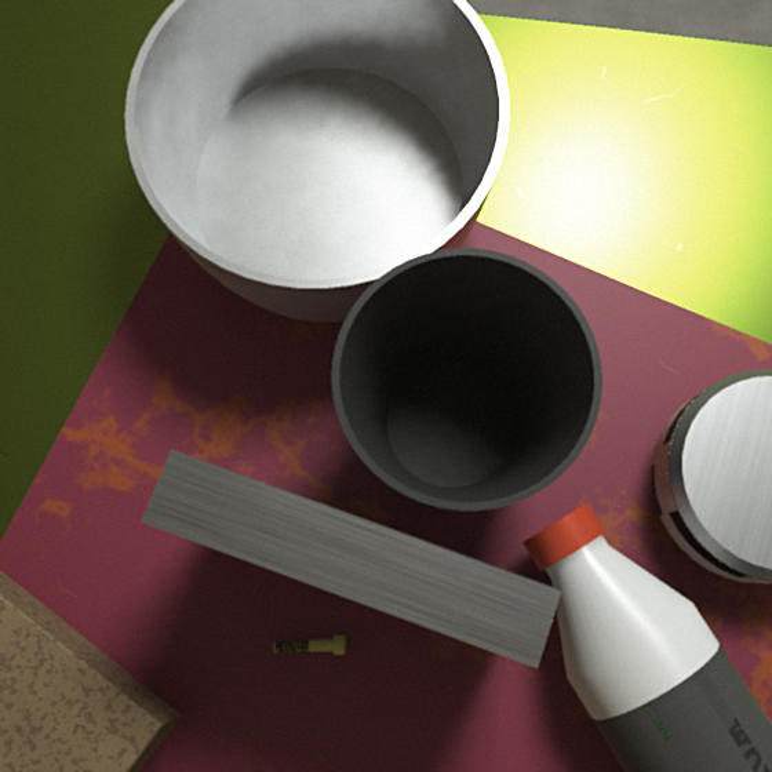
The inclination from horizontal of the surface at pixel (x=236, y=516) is 0°.
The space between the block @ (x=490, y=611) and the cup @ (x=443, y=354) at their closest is 13 millimetres.
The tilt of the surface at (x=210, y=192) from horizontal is 0°.
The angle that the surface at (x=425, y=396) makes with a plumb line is 90°.
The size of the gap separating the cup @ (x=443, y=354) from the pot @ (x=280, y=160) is 7 millimetres.
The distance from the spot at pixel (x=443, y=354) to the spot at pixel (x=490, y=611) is 144 millimetres.
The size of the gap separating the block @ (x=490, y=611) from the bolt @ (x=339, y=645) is 15 millimetres.
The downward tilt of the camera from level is 77°.
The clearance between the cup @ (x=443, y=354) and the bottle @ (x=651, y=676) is 21 millimetres.
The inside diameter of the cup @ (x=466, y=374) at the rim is 86 millimetres.
